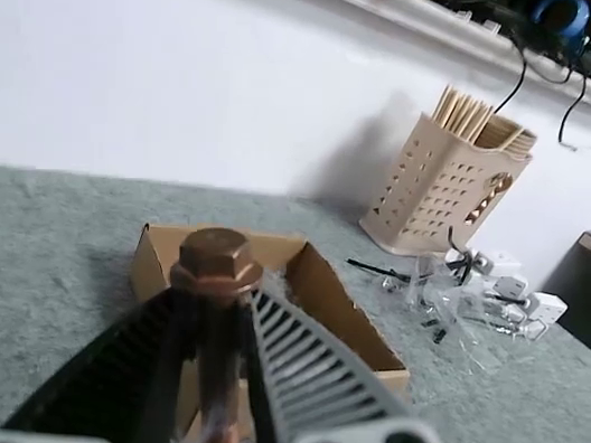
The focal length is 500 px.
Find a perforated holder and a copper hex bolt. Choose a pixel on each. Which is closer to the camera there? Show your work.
Perforated holder: at (446, 180), depth ≈ 58.4 cm
Copper hex bolt: at (216, 269), depth ≈ 10.9 cm
Depths: 10.9 < 58.4
Closer: copper hex bolt
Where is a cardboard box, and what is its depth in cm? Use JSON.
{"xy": [318, 291], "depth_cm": 40.3}
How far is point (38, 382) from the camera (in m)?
0.268
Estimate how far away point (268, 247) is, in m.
0.420
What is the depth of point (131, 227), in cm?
41.0
